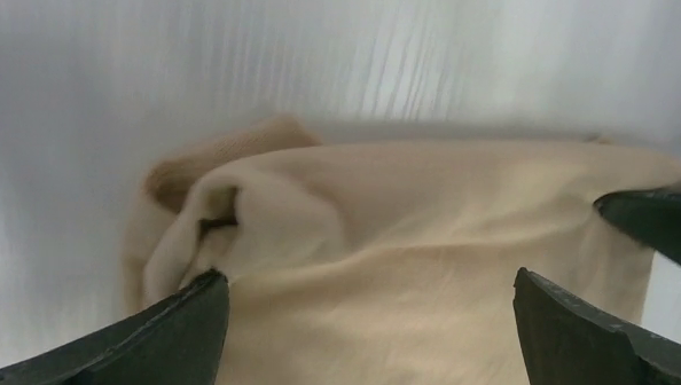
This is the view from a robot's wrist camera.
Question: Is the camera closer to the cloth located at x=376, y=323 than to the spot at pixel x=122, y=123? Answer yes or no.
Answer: no

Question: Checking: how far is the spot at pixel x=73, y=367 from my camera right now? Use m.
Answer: about 0.081 meters

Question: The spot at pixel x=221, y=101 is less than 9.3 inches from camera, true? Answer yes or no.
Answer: yes

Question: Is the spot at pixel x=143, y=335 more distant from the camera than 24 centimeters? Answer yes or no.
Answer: no

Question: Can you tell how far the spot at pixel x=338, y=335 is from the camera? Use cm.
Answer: about 17.1 centimeters

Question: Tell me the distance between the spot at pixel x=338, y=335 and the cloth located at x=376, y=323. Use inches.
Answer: about 0.6 inches

